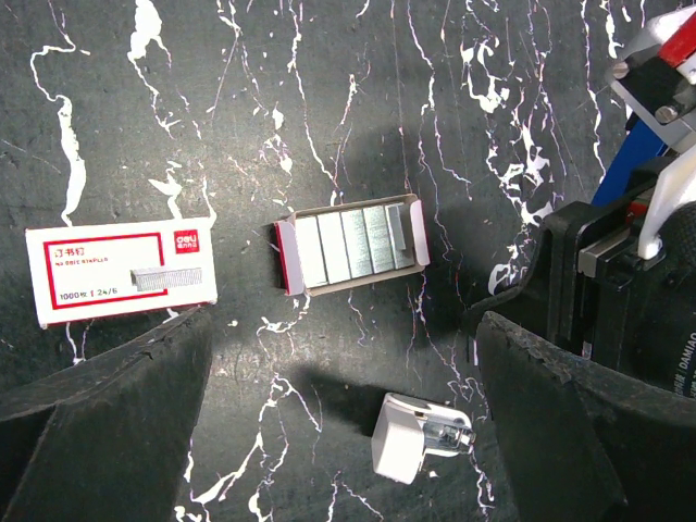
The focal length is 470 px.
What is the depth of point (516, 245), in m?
0.296
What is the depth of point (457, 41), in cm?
27.2
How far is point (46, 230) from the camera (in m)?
0.180
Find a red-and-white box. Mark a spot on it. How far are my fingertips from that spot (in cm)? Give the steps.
Where the fingertips would meet: pixel (342, 321), depth ≈ 14.9 cm
Red-and-white box: pixel (133, 266), depth ≈ 19.2 cm
Ahead = object depth - fingertip depth = 19.2 - 14.9 = 4.3 cm
Right of the fingertips ≈ -8.7 cm
Down from the fingertips ≈ -1.7 cm
Distance = √(ahead² + right² + down²) = √(4.3² + (-8.7)² + (-1.7)²) = 9.9 cm
